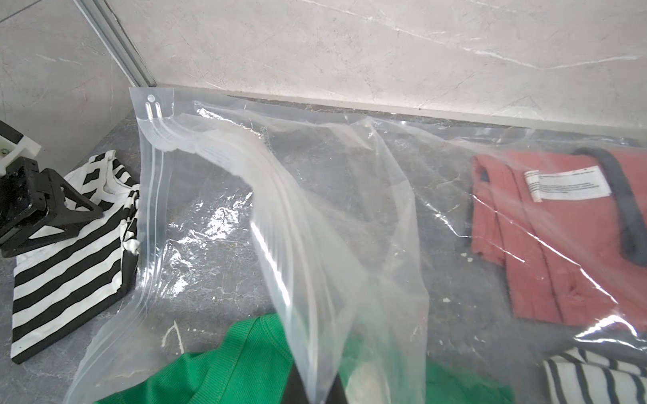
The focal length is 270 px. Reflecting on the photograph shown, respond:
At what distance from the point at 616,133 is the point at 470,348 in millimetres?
361

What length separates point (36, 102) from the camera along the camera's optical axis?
1.507 feet

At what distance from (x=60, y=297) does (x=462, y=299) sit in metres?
0.45

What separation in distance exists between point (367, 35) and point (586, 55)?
26.8cm

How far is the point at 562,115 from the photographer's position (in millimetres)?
386

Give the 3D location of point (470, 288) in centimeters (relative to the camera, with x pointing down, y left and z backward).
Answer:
(8.2, -14.9, -27.2)

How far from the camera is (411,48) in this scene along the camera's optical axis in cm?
38.5

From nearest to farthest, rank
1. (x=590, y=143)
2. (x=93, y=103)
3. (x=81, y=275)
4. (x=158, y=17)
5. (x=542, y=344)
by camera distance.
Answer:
1. (x=542, y=344)
2. (x=81, y=275)
3. (x=590, y=143)
4. (x=158, y=17)
5. (x=93, y=103)

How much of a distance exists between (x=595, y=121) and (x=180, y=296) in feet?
1.91

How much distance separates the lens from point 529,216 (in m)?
0.31

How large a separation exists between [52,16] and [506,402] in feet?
2.62

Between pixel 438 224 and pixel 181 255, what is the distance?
0.31 m

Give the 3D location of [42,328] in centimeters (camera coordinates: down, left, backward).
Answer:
(13.2, 31.3, -29.3)

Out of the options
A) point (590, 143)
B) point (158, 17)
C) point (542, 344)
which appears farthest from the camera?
point (158, 17)

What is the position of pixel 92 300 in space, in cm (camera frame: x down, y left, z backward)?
(10.6, 26.4, -30.2)

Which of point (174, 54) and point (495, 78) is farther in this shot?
point (174, 54)

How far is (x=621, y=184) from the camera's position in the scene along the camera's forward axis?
0.965 feet

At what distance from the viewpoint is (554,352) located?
0.774ft

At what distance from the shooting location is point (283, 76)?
0.49m

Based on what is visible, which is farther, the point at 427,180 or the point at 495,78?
the point at 495,78

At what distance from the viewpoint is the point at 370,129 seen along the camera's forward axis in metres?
0.41

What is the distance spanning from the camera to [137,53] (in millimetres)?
571

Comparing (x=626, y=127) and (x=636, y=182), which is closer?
(x=636, y=182)
